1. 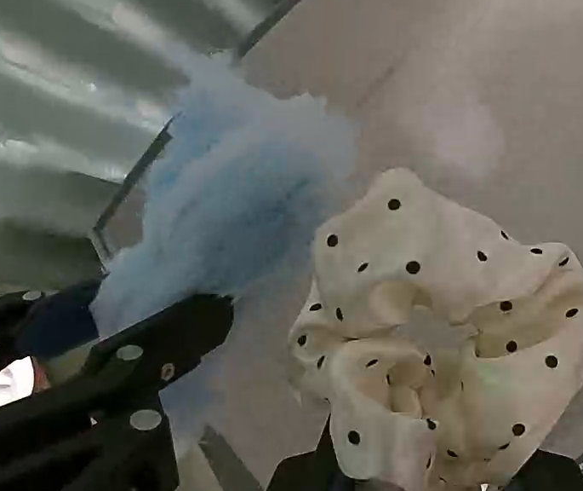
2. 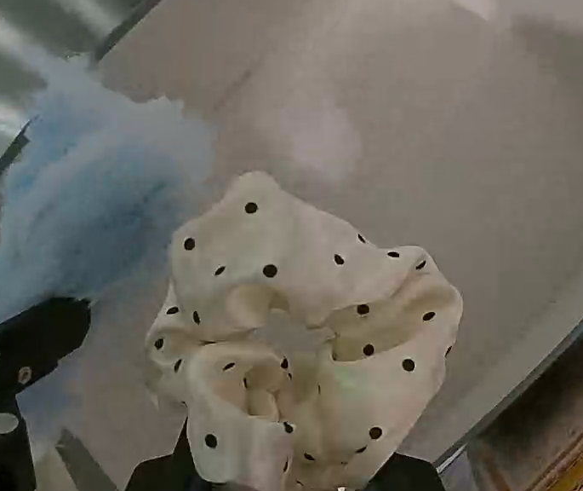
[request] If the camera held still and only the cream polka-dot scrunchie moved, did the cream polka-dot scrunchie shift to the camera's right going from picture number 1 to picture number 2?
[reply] no
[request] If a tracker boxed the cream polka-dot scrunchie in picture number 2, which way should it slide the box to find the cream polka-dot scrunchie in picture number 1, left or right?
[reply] right
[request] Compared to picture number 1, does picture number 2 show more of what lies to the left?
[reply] no
